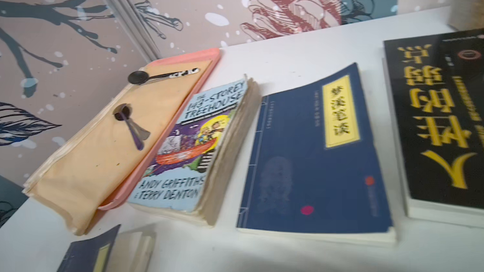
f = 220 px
In this photo, of the cover at [171, 185] and the dark blue book at [315, 191], the more distant one is the cover.
A straight line from the cover at [171, 185] to the dark blue book at [315, 191] would be 14.8 centimeters long.
A grasp on the dark blue book at [315, 191] requires a jaw opening of about 11.7 centimeters.
